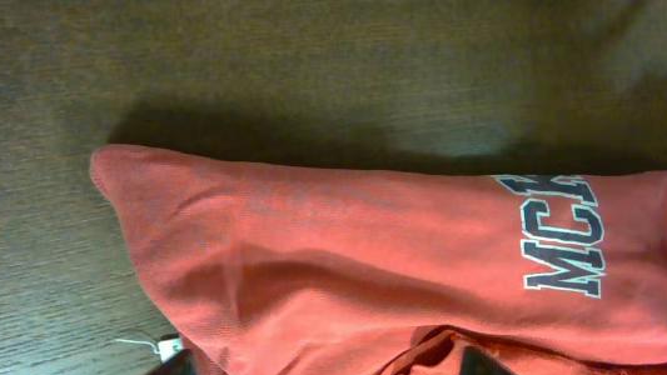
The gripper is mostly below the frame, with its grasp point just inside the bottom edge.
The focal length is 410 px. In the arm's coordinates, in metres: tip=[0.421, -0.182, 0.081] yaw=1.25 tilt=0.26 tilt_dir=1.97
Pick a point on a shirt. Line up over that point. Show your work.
Shirt: pixel (343, 275)
Where the gripper would land: (296, 264)
Gap right in the picture ≈ 0.019 m
Gap up in the picture ≈ -0.006 m
Picture right, in the arm's axes = (cos(yaw), sin(yaw)) = (cos(1.25), sin(1.25)) = (0.315, 0.949)
Picture up, in the arm's axes = (-sin(yaw), cos(yaw)) = (-0.949, 0.315)
Move = gap right · picture right + gap up · picture up = 0.019 · (0.315, 0.949) + (-0.006) · (-0.949, 0.315) = (0.012, 0.016) m
New position = tip + move = (0.421, -0.182) + (0.012, 0.016) = (0.433, -0.166) m
Distance to move = √(0.012² + 0.016²) = 0.02000 m
Lined up before the move (within 0.02 m)? 0.02000 ≥ 0.02, so no
